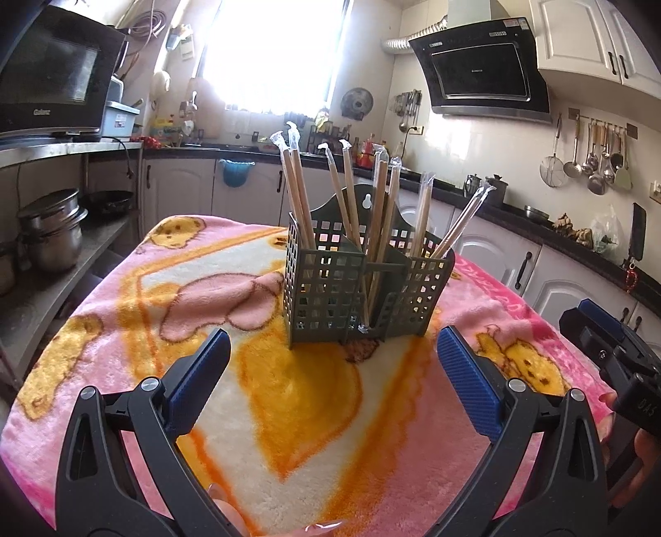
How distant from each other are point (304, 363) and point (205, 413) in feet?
0.35

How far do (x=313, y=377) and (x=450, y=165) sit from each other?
1679mm

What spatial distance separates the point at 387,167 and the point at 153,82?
168.9 cm

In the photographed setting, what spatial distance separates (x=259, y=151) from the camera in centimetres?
156.8

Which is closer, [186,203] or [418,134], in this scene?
[186,203]

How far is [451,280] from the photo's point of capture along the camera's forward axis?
0.50m

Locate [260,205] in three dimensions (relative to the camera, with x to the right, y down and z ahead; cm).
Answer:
(-39.8, -33.2, 138.8)

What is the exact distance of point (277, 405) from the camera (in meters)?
0.18

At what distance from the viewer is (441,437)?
6.41 inches

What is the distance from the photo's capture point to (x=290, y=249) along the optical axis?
0.25 metres

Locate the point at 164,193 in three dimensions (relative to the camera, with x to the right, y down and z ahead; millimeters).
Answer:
(-885, -371, 1115)

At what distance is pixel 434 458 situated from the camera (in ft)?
0.47

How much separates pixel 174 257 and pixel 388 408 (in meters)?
0.39

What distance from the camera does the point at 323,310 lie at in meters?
0.24

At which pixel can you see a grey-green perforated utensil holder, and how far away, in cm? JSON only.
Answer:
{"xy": [331, 289], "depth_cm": 23.6}

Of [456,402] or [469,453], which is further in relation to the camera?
[456,402]

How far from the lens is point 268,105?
1.67 m

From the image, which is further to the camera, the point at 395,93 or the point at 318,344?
the point at 395,93
